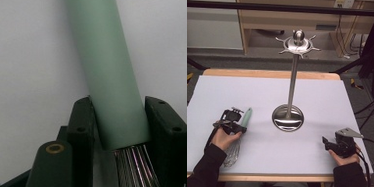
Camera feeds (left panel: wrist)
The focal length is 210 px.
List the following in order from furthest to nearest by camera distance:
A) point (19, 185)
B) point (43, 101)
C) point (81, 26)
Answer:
point (43, 101), point (81, 26), point (19, 185)

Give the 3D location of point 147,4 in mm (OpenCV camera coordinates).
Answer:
(33, -54, 130)

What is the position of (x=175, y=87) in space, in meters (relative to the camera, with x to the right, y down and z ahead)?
(0.047, -0.003, 0.122)

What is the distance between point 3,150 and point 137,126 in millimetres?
70

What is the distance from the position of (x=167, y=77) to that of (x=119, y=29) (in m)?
0.050

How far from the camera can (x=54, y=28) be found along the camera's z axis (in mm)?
122

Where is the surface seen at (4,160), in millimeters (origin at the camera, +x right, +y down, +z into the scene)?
(-45, 34, 107)

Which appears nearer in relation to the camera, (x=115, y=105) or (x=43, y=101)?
(x=115, y=105)

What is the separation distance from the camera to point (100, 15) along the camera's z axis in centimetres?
8.7

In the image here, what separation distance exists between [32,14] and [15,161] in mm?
82

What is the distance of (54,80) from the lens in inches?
4.59

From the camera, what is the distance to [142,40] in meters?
0.126

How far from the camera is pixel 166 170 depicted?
0.074 metres

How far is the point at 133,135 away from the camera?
82mm

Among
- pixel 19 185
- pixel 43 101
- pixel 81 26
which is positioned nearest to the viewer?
pixel 19 185

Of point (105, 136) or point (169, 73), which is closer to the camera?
point (105, 136)

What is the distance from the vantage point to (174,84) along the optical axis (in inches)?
4.80

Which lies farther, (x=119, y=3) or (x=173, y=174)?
(x=119, y=3)

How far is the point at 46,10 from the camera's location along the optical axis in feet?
0.407

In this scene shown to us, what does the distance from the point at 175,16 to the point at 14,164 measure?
12.5 centimetres

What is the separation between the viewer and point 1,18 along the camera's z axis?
0.121m

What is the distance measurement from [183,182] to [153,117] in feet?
0.086

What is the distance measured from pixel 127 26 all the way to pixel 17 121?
82 mm
